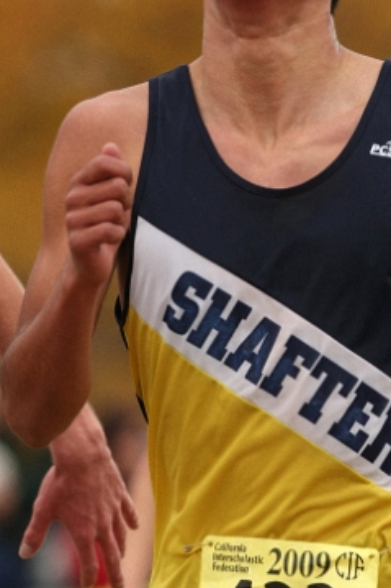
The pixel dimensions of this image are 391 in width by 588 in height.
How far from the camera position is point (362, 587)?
8967 mm

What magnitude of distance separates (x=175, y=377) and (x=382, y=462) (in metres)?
0.54

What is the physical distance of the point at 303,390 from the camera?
9.31m

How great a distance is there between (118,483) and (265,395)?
1388 mm

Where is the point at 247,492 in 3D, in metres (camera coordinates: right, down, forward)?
(0.12, 0.45, 9.22)

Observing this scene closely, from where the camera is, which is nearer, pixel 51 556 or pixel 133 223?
pixel 133 223

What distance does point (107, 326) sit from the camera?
49.5 metres

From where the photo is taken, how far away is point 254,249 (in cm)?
935

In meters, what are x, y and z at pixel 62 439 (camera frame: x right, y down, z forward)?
(-0.34, 0.37, 10.41)

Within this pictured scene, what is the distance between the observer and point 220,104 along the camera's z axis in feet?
32.1

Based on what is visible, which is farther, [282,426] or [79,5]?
[79,5]

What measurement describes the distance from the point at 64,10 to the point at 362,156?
35.1 meters

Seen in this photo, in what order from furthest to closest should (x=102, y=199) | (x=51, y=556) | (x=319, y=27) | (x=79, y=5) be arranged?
(x=79, y=5)
(x=51, y=556)
(x=319, y=27)
(x=102, y=199)

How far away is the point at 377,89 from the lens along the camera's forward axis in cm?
972

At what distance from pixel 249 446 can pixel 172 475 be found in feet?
1.08

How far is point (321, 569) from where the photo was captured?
901cm

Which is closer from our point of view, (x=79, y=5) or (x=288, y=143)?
(x=288, y=143)

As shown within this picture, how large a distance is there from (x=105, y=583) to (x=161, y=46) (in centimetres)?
2748

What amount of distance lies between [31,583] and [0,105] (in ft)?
75.4

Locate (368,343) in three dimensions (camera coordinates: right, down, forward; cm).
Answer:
(39, 11, 932)

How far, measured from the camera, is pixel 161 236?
9.45m

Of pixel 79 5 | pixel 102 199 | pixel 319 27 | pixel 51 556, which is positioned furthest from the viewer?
pixel 79 5

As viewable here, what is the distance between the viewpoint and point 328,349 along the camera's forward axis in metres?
9.30
